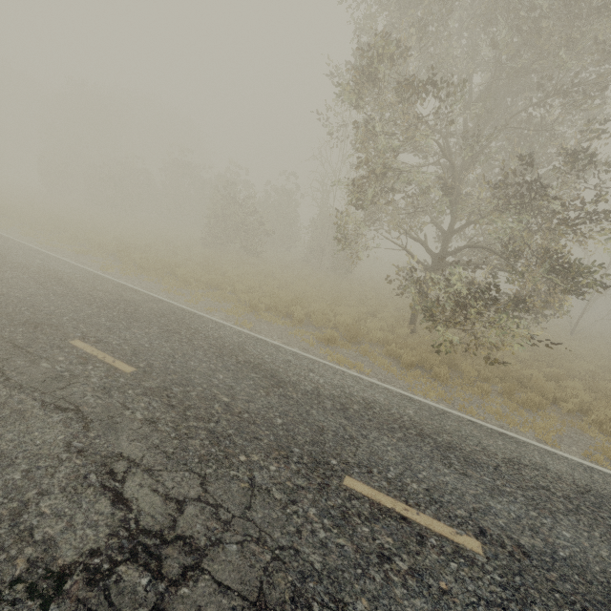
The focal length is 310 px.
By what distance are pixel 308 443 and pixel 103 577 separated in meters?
2.80

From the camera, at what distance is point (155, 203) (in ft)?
97.3

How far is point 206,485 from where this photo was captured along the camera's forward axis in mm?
3703

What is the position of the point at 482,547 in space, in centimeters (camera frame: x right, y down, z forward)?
(216, 295, 372)

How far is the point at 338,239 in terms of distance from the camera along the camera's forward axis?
10922mm

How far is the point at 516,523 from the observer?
4199 millimetres

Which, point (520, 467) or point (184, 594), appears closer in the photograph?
point (184, 594)

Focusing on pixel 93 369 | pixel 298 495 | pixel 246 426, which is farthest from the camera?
pixel 93 369

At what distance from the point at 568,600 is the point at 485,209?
9.54 m

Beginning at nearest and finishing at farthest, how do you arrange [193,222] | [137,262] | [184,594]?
[184,594] → [137,262] → [193,222]

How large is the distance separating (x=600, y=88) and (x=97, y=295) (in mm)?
15511

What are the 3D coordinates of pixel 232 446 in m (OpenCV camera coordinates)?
(-1.05, 2.02, 4.38)

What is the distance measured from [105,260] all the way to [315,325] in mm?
9696

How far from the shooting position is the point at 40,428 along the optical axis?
3967 mm

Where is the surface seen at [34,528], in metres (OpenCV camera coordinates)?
(-2.58, 2.12, 2.91)

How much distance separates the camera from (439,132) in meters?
10.3

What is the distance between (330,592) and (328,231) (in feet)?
70.6

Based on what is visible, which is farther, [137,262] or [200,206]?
[200,206]

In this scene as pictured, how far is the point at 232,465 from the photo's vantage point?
160 inches

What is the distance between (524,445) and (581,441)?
2455 millimetres

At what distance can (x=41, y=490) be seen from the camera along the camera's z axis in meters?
3.25

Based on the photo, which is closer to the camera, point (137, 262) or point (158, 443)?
point (158, 443)
